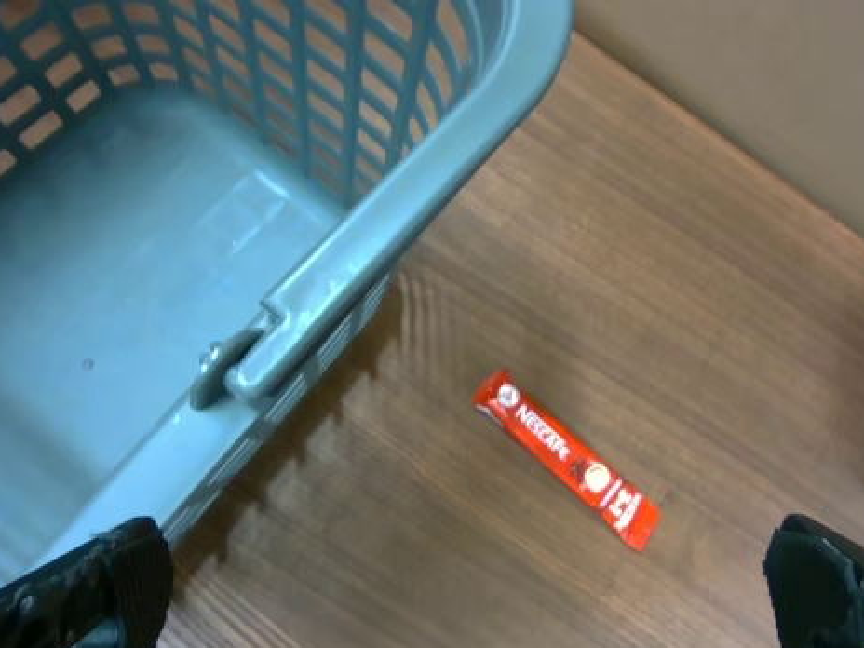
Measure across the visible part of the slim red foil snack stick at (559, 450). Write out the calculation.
True size ~ 15.7 cm
Endpoints: (485, 382), (651, 534)
Size in the image = sqrt((651 - 485)**2 + (534 - 382)**2) = 225 px
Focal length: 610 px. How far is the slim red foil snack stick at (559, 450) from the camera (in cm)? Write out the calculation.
Depth = focal length * true size / size in the image = 610 * 15.7 / 225 = 42.6 cm
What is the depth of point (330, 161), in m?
0.376
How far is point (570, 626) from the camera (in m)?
0.399
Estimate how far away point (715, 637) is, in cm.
41.1
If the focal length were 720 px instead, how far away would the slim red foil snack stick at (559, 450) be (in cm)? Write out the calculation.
Depth = focal length * true size / size in the image = 720 * 15.7 / 225 = 50.2 cm
